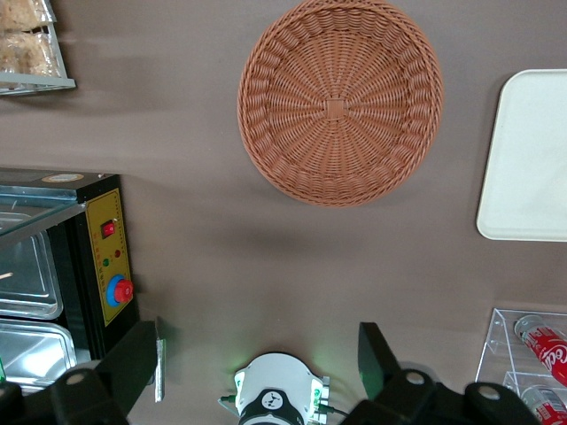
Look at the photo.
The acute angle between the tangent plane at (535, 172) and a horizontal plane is 0 deg.
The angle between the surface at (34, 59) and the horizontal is 14 deg.
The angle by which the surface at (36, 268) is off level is 5 deg.
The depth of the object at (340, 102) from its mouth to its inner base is 5 cm.
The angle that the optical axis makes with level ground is 70 deg.
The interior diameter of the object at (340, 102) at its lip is 28 cm.
